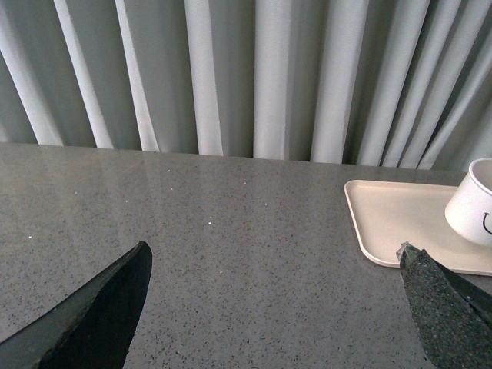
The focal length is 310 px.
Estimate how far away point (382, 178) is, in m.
0.626
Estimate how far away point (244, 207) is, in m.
0.534
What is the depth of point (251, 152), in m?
0.729
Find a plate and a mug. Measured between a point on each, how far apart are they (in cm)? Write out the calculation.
Plate: pixel (384, 219), depth ~ 50.6 cm
Mug: pixel (473, 203), depth ~ 38.2 cm
Offset in the image plane ~ 6.5 cm
Depth offset = 50.6 - 38.2 = 12.4 cm
Total distance = sqrt(offset in the image plane**2 + depth offset**2) = sqrt(6.5**2 + 12.4**2) = 14.0 cm
